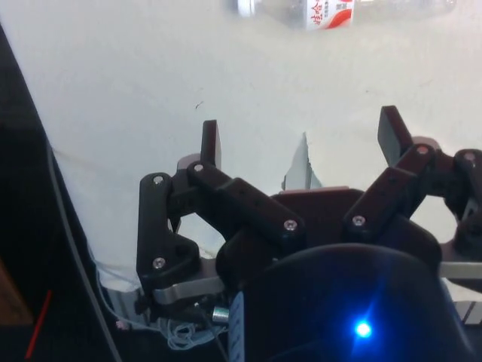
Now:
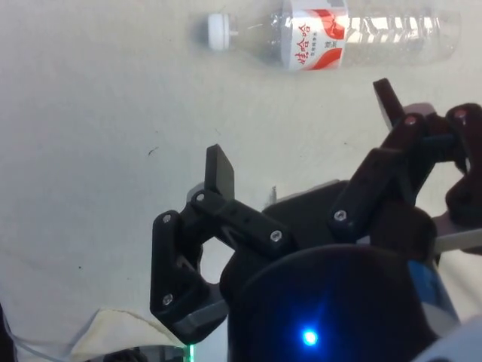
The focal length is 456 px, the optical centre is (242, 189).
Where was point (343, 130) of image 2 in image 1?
[364, 79]
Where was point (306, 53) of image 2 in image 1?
[320, 15]
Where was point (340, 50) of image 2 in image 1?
[349, 10]
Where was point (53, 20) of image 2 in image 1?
[112, 0]
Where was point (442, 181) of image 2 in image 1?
[461, 121]
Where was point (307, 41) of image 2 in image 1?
[320, 4]
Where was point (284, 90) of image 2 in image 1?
[308, 46]
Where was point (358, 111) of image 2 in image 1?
[377, 62]
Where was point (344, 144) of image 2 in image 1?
[365, 91]
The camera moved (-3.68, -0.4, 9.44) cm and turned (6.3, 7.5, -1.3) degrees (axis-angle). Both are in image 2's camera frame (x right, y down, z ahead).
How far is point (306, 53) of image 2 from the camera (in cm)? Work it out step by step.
In image 1: (320, 15)
Lens distortion: small
Corrected for the turn = (320, 15) rotated by (-6.3, -7.5, 1.3) degrees = (261, 73)
Parallax in x = 261 - 306 = -45 px
Pixels from centre = 261 - 242 = 19 px
Depth = (focal length * move right - pixels from centre * move ahead) / parallax = (456 * (-3.68) - 19 * 9.44) / (-45) = (-1678.08 - 179.36) / (-45) = -1857.44 / (-45) = 41.3 cm
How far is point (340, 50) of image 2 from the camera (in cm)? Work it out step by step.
In image 1: (349, 10)
Lens distortion: small
Corrected for the turn = (349, 10) rotated by (-6.3, -7.5, 1.3) degrees = (288, 71)
Parallax in x = 288 - 340 = -52 px
Pixels from centre = 288 - 242 = 46 px
Depth = (focal length * move right - pixels from centre * move ahead) / parallax = (456 * (-3.68) - 46 * 9.44) / (-52) = (-1678.08 - 434.24) / (-52) = -2112.32 / (-52) = 40.6 cm
